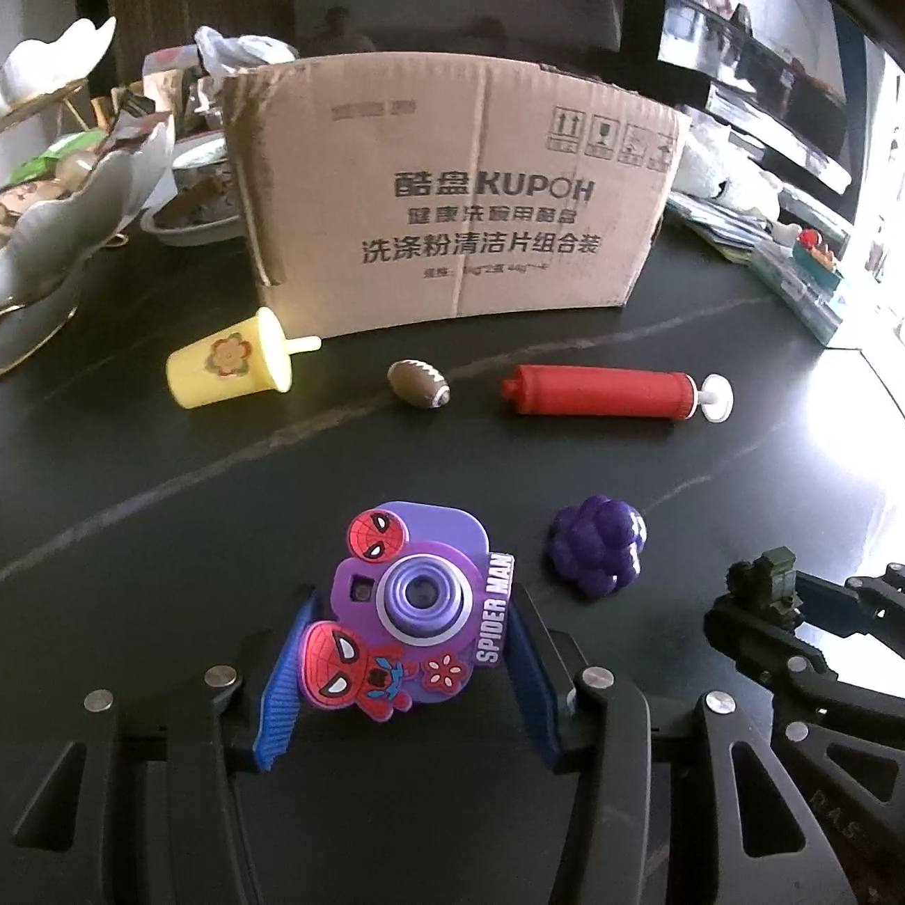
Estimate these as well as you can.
If the yellow cup is dragged toward the red cylindrical hand pump, which side of the yellow cup trails, left or right? Answer: Left.
If the yellow cup tows the red cylindrical hand pump behind it, which way is the pair heading in the image, left or right? Answer: Left.
